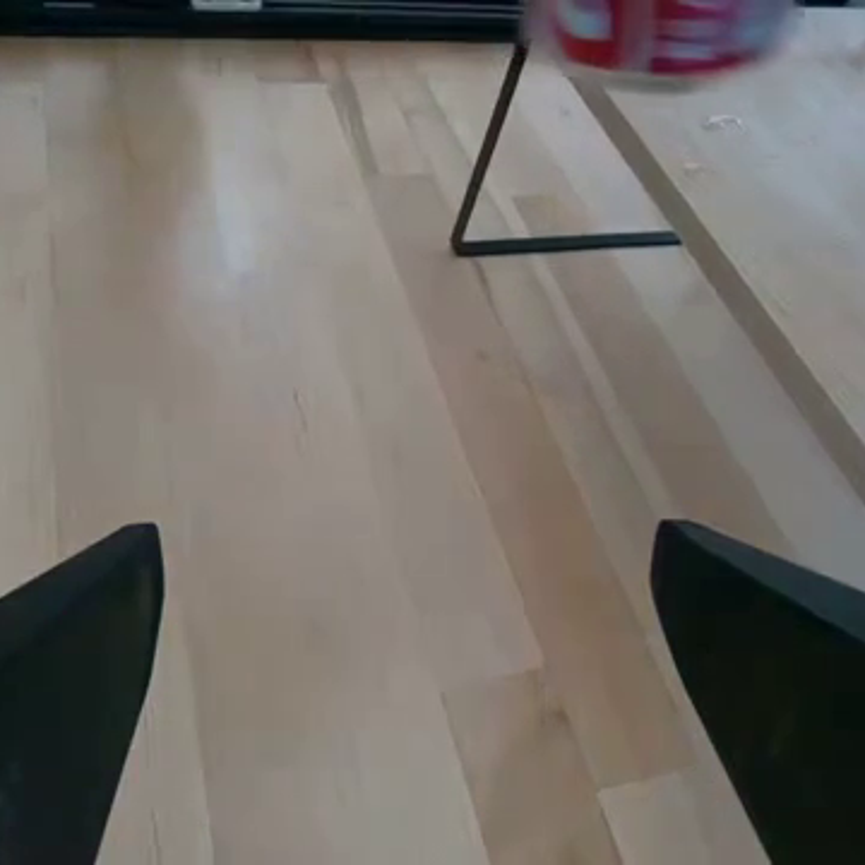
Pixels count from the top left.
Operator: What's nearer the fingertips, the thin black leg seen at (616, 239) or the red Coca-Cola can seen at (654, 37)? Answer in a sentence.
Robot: Comparing distances from the fingertips to the thin black leg seen at (616, 239) and to the red Coca-Cola can seen at (654, 37), the shorter one belongs to the red Coca-Cola can.
